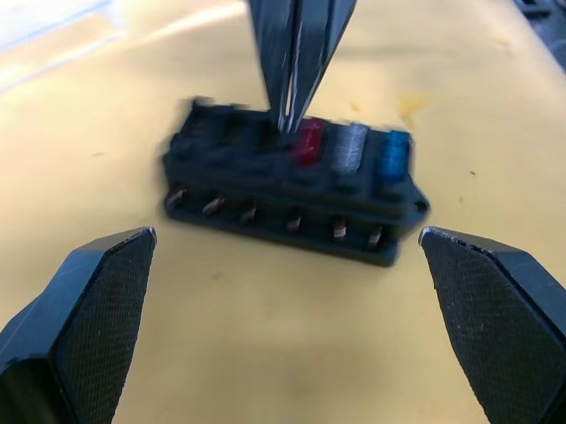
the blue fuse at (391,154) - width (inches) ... 0.4
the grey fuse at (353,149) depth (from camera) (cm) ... 14.7
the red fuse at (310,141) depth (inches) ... 5.9
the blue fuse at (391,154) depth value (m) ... 0.143
